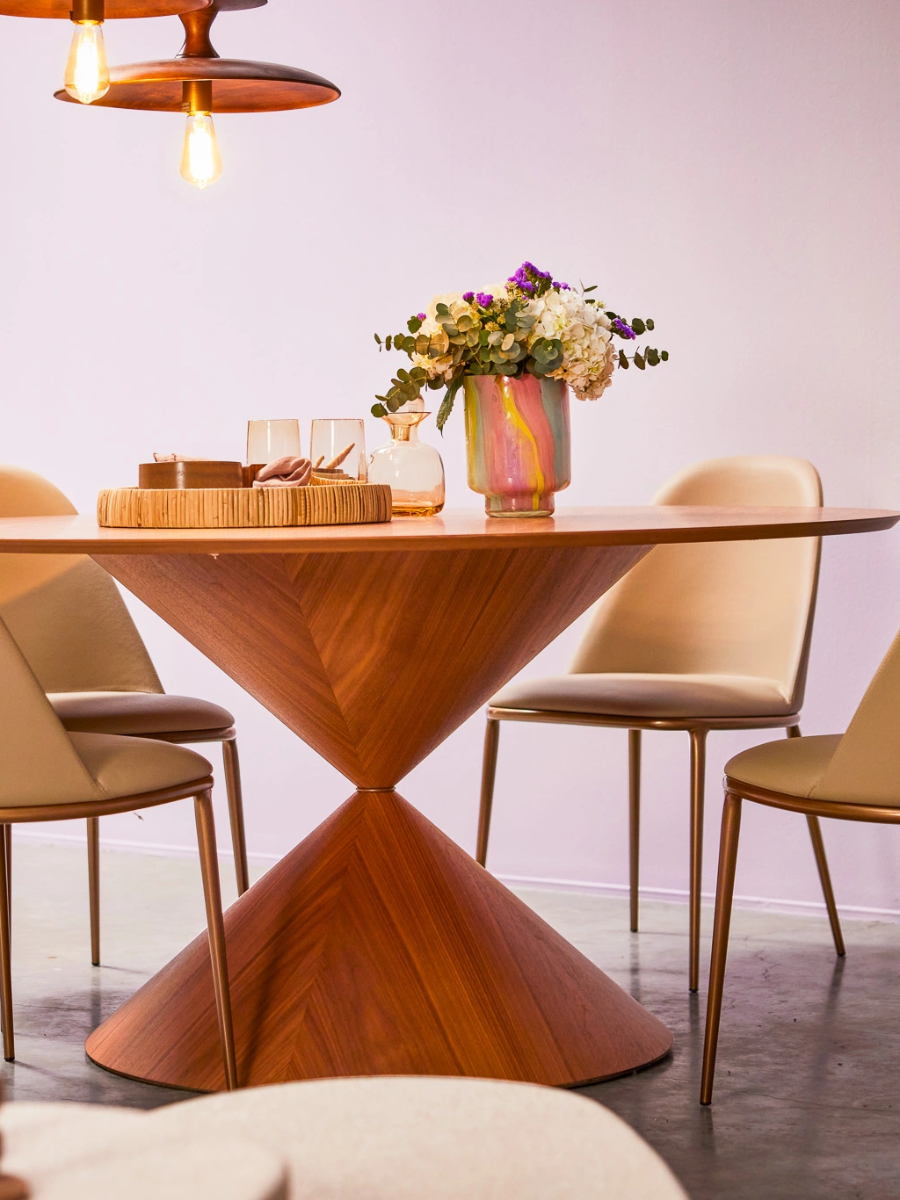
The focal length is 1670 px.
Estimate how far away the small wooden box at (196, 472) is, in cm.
251.8
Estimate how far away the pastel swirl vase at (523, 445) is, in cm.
265.8
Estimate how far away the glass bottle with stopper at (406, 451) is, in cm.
277.0
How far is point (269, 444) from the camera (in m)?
2.686
